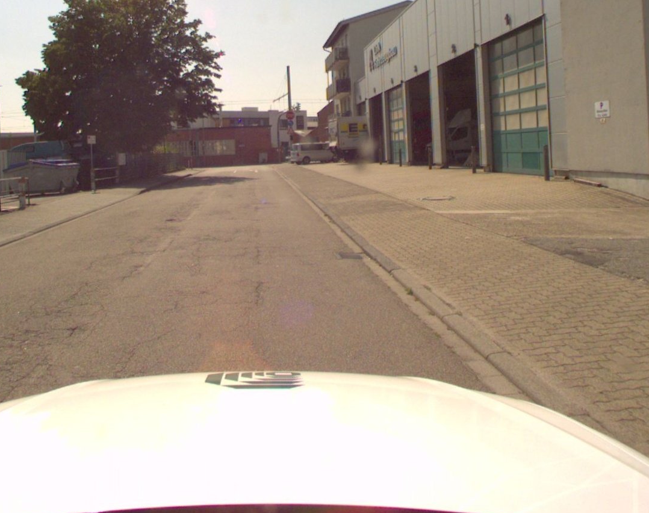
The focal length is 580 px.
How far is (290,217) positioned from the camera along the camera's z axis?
13512 millimetres

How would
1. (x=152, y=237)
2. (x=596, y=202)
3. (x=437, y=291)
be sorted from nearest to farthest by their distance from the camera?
(x=437, y=291), (x=152, y=237), (x=596, y=202)

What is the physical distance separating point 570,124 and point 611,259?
10667 mm

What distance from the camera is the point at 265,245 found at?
384 inches

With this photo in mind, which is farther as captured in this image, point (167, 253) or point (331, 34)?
point (331, 34)

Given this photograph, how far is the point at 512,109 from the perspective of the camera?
807 inches

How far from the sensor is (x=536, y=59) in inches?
728

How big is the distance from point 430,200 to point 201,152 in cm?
6417

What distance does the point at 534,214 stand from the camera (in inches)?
483

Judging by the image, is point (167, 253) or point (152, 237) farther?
point (152, 237)

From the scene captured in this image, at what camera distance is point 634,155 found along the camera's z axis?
14.1m

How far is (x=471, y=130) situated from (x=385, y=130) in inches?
227

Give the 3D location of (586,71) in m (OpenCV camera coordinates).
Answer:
(6.63, -4.74, 15.48)

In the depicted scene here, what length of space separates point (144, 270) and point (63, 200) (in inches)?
523

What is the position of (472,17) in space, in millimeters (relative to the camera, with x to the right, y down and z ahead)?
(5664, -9146, 22395)

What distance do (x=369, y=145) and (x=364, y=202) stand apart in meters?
30.2

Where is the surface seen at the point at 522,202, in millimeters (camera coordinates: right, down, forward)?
(4410, -1297, 14007)

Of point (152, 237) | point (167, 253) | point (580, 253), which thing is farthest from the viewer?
point (152, 237)

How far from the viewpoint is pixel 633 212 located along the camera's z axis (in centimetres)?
1233

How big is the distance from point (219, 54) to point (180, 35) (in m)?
3.32

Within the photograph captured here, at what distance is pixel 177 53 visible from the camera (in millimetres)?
34513

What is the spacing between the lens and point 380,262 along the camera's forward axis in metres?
8.15

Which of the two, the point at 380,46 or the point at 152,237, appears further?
the point at 380,46
